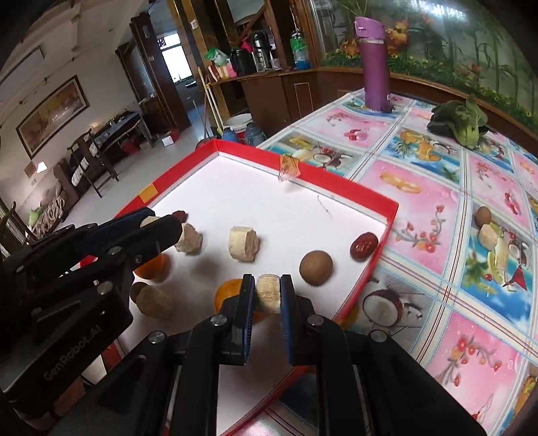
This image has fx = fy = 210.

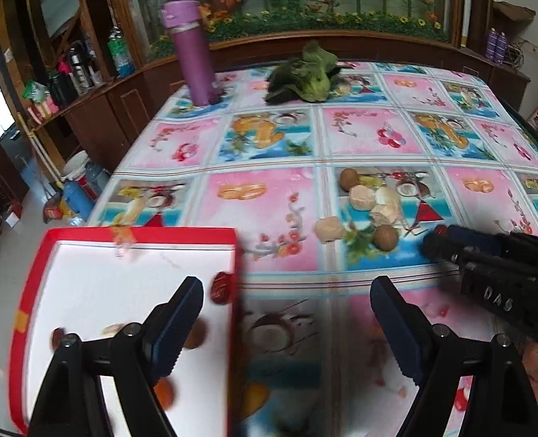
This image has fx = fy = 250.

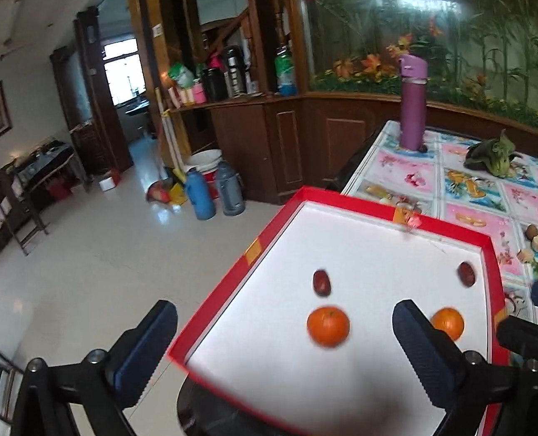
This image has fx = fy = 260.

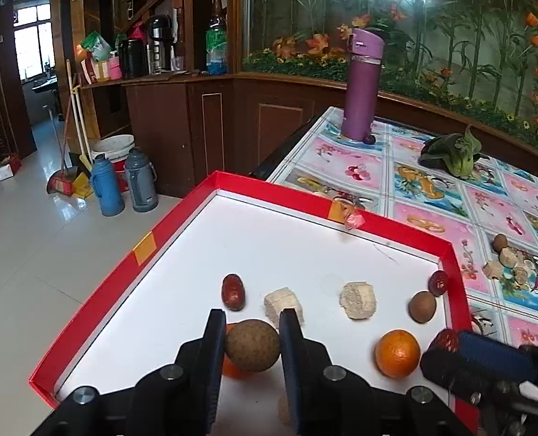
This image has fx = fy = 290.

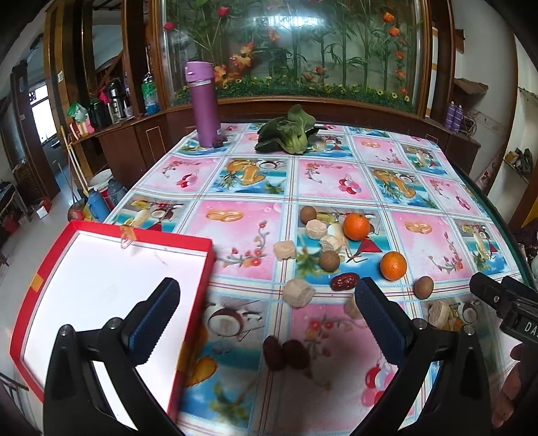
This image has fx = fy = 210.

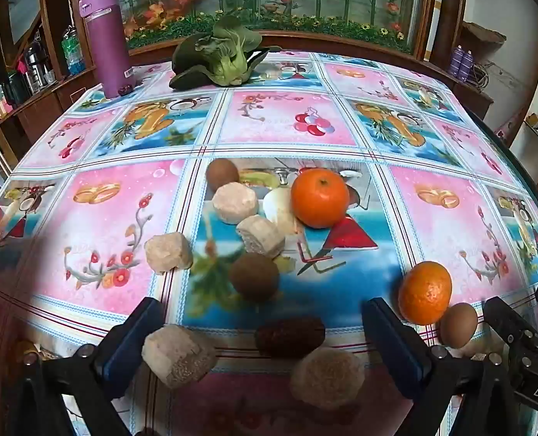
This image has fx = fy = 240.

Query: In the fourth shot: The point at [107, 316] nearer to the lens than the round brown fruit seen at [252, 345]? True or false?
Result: false
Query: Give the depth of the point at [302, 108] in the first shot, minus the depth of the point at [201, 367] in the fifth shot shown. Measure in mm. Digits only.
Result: 1140
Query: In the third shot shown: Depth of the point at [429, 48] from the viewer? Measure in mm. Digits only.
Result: 904
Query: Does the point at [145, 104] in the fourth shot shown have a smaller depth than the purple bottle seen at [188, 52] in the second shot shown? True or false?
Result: false
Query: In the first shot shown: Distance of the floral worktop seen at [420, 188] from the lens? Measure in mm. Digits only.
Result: 189
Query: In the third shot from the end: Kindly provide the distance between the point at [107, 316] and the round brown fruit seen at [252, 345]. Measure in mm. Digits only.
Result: 128
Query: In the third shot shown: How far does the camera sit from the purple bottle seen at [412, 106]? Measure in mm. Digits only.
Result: 454
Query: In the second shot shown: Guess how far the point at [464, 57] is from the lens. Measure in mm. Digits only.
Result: 802
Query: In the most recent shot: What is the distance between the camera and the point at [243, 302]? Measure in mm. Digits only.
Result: 111
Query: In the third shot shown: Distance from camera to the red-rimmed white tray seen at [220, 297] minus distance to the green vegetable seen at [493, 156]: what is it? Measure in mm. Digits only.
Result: -140
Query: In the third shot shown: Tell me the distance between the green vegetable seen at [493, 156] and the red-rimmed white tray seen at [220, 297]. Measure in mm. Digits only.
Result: 554
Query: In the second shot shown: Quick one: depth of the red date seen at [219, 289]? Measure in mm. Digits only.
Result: 176
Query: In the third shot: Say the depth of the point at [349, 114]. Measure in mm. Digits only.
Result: 1288
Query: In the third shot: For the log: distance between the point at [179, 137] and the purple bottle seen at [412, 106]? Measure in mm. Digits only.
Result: 1826
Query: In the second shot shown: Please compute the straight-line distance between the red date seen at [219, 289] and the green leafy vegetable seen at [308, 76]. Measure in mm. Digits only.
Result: 324
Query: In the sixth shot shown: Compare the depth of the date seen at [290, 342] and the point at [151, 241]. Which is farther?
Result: point at [151, 241]
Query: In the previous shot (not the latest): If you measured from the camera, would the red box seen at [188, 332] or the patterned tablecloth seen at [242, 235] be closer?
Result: red box
